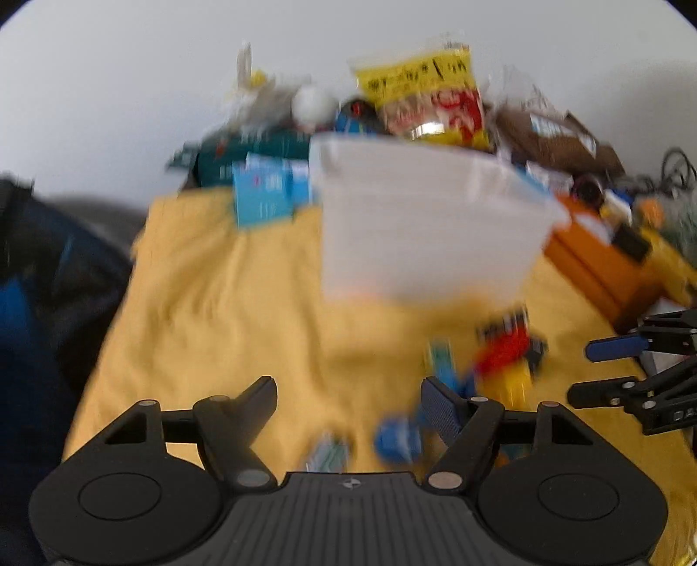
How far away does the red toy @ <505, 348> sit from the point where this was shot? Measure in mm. 287 millimetres
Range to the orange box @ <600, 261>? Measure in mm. 372 millimetres
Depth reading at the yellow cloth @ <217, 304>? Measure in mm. 320 millimetres
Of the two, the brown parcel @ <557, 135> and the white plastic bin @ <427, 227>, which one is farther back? The brown parcel
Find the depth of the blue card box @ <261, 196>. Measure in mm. 413 millimetres
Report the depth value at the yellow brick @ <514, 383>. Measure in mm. 254 millimetres
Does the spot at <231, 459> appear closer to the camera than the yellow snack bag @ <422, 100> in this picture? Yes
